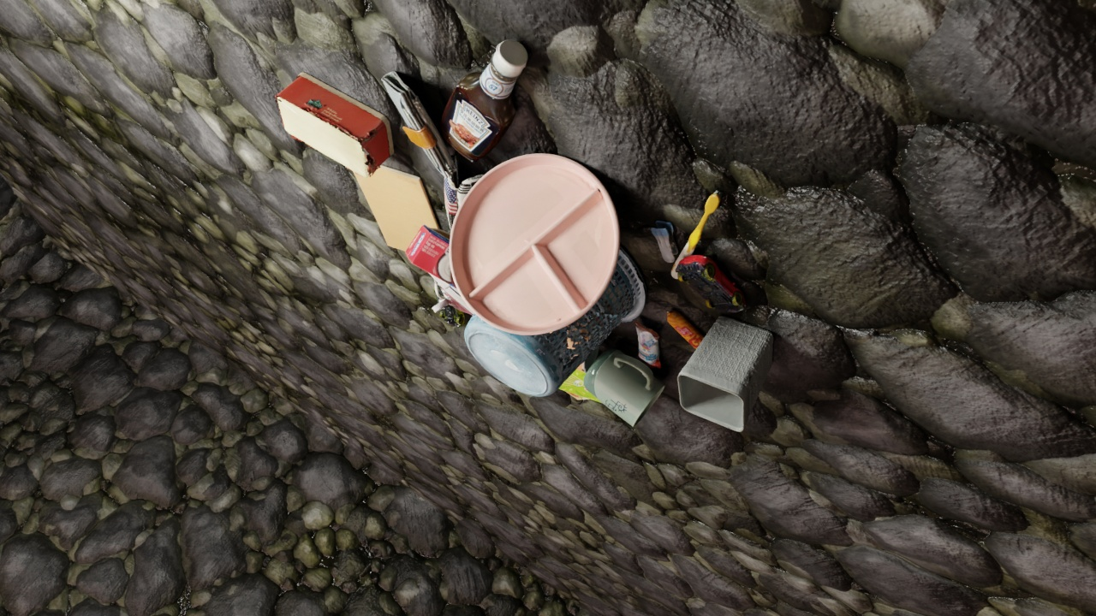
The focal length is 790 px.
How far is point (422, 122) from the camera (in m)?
1.018
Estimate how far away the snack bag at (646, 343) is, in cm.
118.0
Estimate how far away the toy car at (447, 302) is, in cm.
144.8
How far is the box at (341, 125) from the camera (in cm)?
116.4
